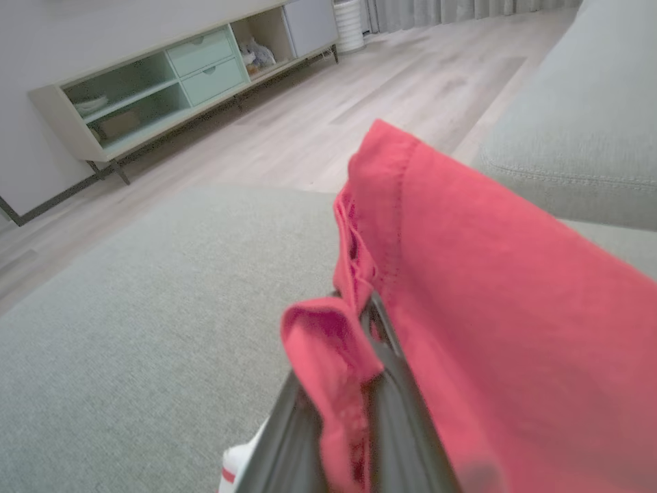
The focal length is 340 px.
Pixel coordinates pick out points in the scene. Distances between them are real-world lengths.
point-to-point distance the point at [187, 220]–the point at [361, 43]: 10.2 ft
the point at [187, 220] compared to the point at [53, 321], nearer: the point at [53, 321]
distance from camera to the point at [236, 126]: 6.9 ft
